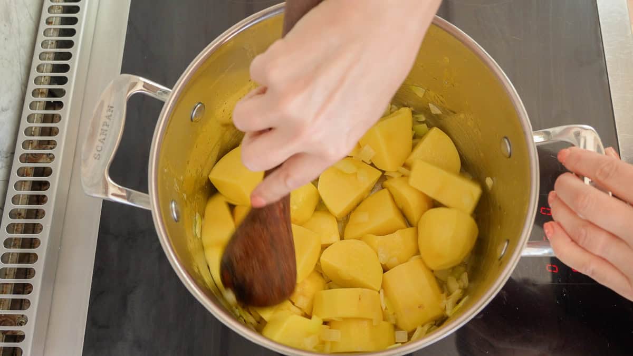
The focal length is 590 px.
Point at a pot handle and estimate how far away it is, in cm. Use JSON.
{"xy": [111, 138], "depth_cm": 36.8}
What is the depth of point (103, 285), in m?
0.434
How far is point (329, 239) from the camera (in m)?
0.446
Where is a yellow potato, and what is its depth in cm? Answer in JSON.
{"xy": [445, 186], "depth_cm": 43.7}
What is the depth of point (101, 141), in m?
0.370
